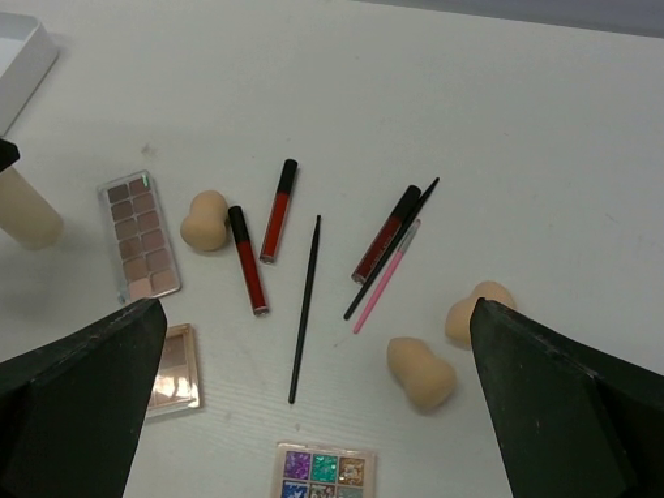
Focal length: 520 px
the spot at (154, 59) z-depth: 22 in
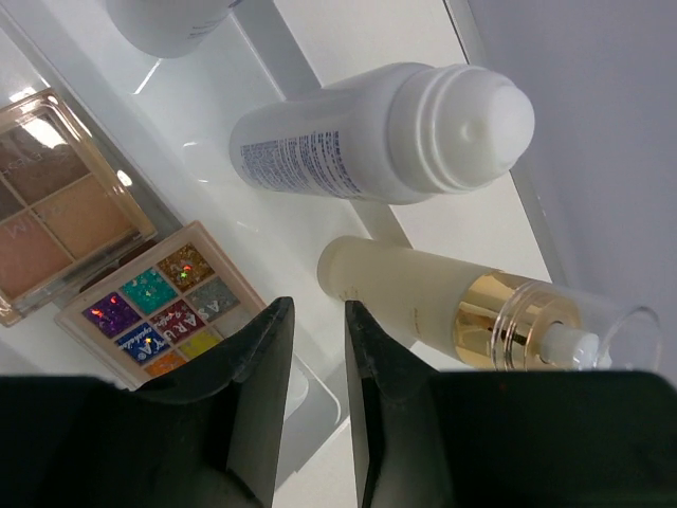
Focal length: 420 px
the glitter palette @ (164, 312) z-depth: 7 in
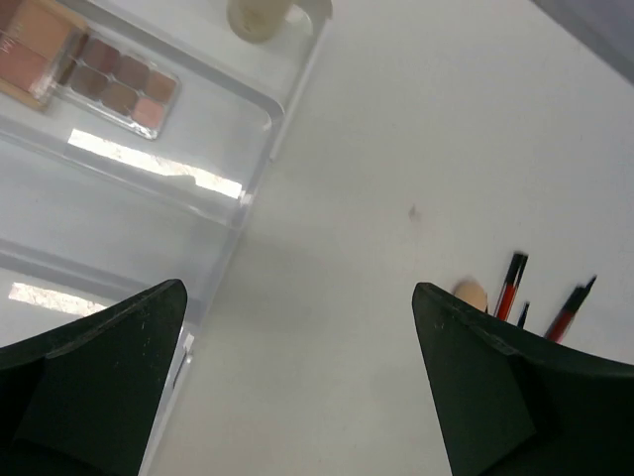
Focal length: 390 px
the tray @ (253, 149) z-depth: 13 in
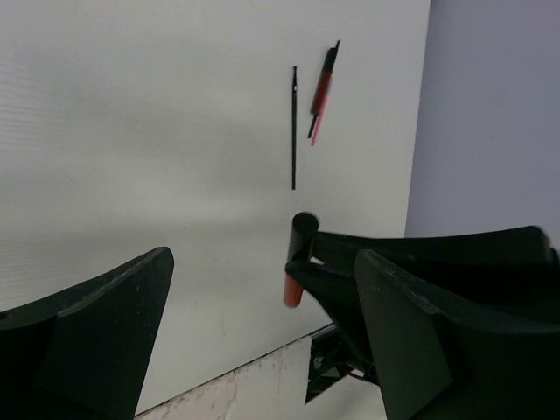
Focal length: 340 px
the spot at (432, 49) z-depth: 31 in
